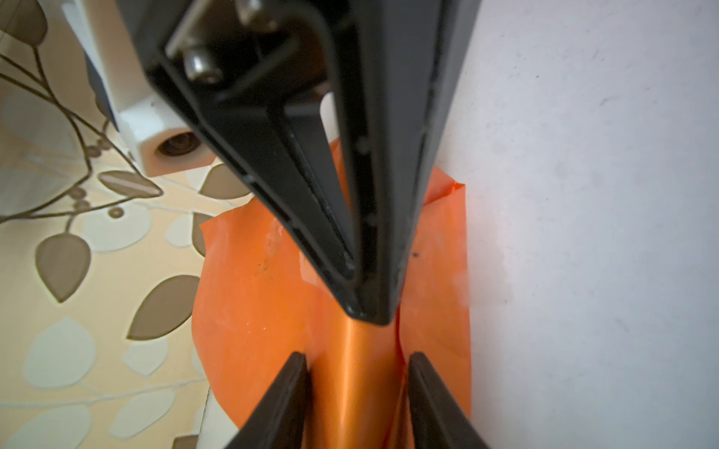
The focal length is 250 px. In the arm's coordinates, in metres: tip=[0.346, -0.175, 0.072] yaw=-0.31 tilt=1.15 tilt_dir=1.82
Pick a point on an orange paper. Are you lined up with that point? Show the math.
Orange paper: at (253, 296)
Spot straight below the gripper: (356, 369)
Error right in the picture ~ -0.070 m
Error up in the picture ~ 0.033 m
Picture right, in the arm's axes = (cos(yaw), sin(yaw)) = (cos(-0.31), sin(-0.31)) = (0.952, -0.305)
Picture up, in the arm's axes = (-sin(yaw), cos(yaw)) = (0.305, 0.952)
Move = error right * picture right + error up * picture up = -0.070 * (0.952, -0.305) + 0.033 * (0.305, 0.952) = (-0.057, 0.053) m
Target = tip + move = (0.346, -0.175) + (-0.057, 0.053) = (0.289, -0.122) m
Length of the move = sqrt((-0.057)**2 + 0.053**2) = 0.078 m
Lined up (within 0.02 m)? 0.078 >= 0.02, so no
